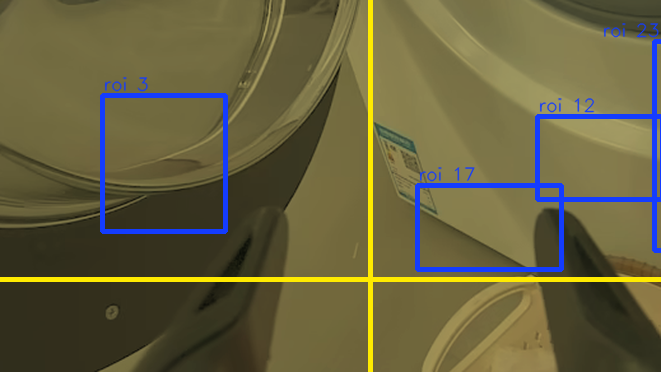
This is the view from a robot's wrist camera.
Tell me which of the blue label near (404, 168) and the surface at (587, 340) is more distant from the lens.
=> the blue label near (404, 168)
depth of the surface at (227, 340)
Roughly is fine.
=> 9 cm
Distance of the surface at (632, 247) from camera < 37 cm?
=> no
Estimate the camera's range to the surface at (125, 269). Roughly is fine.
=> 36 cm
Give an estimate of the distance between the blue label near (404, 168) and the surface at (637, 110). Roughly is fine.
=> 35 cm
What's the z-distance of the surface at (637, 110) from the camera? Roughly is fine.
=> 41 cm
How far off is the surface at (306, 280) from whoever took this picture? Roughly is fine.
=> 79 cm
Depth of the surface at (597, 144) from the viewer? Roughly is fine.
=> 44 cm
